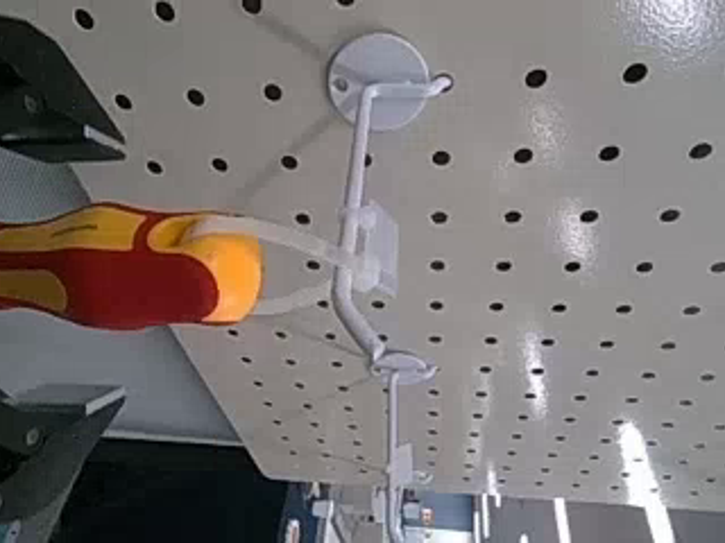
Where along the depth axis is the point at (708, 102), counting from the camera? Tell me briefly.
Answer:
The point at (708, 102) is at a depth of 15.8 centimetres.
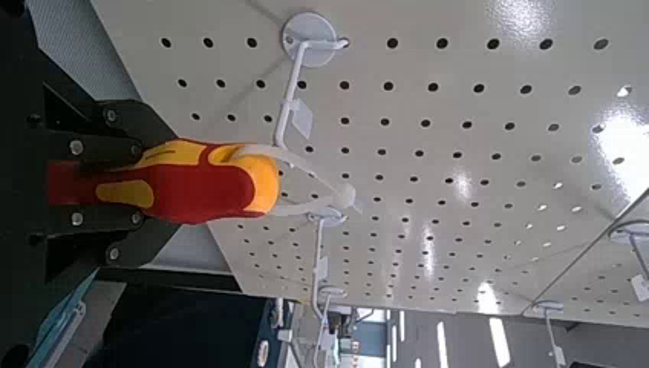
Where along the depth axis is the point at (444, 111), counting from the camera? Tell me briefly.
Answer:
The point at (444, 111) is at a depth of 22.7 centimetres.
